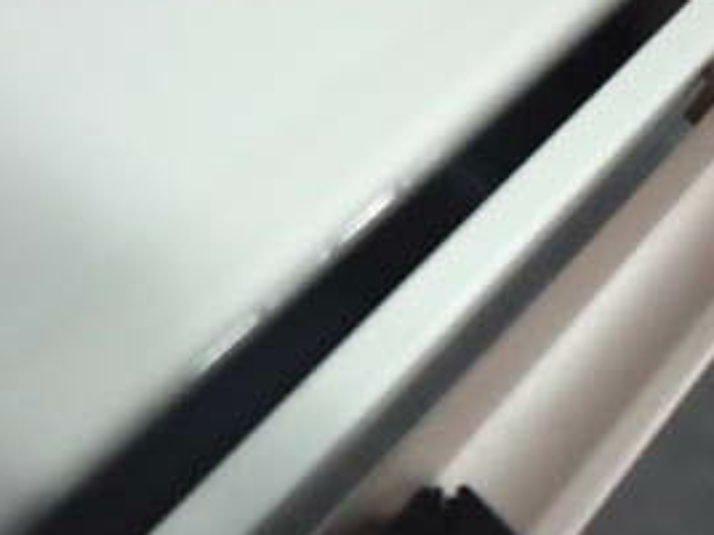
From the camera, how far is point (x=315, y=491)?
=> 133 mm
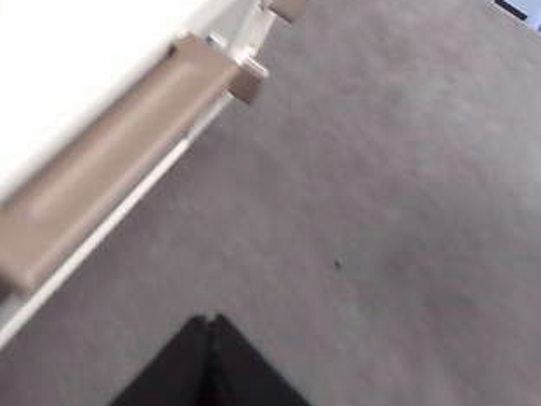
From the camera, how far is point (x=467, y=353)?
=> 536 mm
